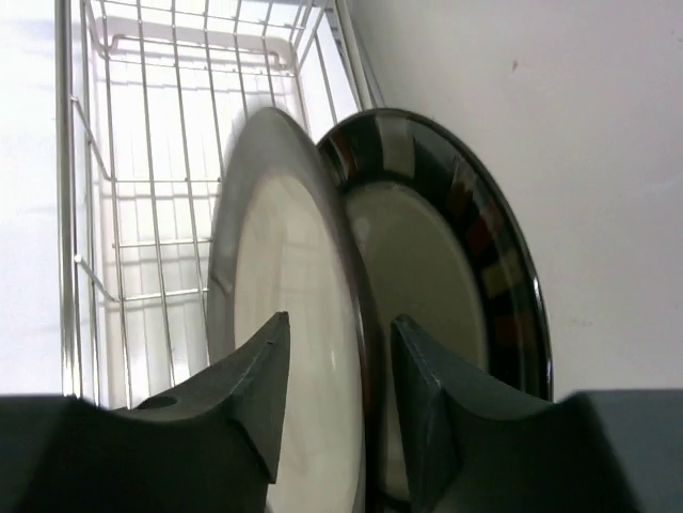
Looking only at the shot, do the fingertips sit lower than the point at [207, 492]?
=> No.
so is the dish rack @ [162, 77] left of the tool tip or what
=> Yes.
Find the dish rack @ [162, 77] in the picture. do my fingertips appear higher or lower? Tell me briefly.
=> The fingertips are lower in the picture.
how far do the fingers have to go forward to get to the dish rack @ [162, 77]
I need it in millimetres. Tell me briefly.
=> 293 mm more.
